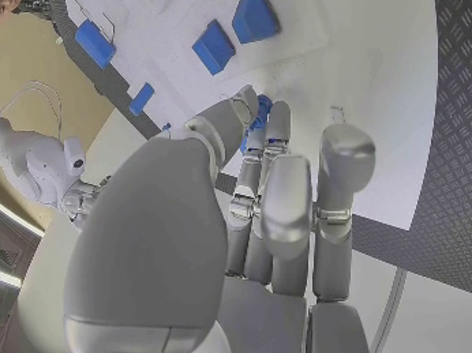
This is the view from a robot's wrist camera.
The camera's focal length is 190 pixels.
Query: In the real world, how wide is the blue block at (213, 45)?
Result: That'd be about 0.8 inches.
